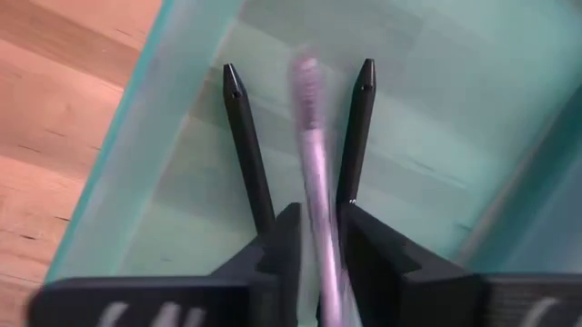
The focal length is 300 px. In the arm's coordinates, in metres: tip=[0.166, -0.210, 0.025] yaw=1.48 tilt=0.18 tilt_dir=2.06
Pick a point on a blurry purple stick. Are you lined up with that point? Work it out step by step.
Blurry purple stick: at (313, 154)
Going straight down, the gripper lands at: (308, 185)
Error right in the picture ~ 0.003 m
Error up in the picture ~ 0.014 m
Picture right, in the arm's axes = (cos(yaw), sin(yaw)) = (cos(1.48), sin(1.48)) = (0.091, 0.996)
Picture up, in the arm's axes = (-sin(yaw), cos(yaw)) = (-0.996, 0.091)
Move = error right * picture right + error up * picture up = 0.003 * (0.091, 0.996) + 0.014 * (-0.996, 0.091) = (-0.014, 0.004) m
Goal = tip + move = (0.166, -0.210) + (-0.014, 0.004) = (0.152, -0.206) m
Distance to move = sqrt((-0.014)**2 + 0.004**2) = 0.015 m
Lined up (within 0.02 m)? 0.015 < 0.02, so yes
